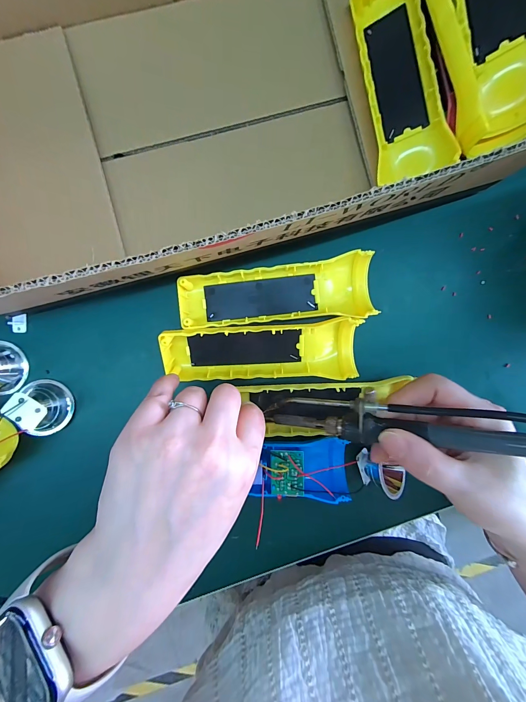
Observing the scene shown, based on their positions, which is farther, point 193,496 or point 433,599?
point 433,599

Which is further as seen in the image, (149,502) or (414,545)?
(414,545)

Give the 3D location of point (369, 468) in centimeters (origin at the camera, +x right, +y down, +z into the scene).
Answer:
(9.0, 9.8, 24.2)

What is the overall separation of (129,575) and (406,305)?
264 millimetres

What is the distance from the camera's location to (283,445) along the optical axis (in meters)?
0.232

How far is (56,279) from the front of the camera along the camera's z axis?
6.00 inches

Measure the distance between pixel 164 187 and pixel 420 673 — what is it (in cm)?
39.0

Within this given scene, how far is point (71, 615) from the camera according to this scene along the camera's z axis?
0.129 metres

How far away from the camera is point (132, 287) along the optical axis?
239 millimetres

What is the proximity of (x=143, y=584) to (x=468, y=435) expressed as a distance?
0.199 meters

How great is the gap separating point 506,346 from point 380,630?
24.5 centimetres

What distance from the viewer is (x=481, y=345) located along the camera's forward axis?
0.258 metres

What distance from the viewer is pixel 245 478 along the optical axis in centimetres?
15.5

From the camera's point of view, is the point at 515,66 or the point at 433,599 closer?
the point at 515,66

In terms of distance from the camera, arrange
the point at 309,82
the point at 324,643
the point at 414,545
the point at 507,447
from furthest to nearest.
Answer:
the point at 414,545 > the point at 309,82 > the point at 324,643 > the point at 507,447

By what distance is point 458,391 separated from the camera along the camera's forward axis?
18.0 cm

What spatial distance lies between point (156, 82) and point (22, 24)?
0.307 feet

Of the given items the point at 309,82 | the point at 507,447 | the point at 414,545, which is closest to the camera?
the point at 507,447

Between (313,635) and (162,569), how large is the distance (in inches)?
5.52

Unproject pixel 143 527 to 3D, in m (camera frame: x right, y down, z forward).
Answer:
(-0.057, 0.084, 0.137)

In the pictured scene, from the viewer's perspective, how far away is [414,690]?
6.78 inches

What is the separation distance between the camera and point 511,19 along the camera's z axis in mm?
177

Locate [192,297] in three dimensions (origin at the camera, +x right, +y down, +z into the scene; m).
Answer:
(-0.059, -0.045, 0.241)
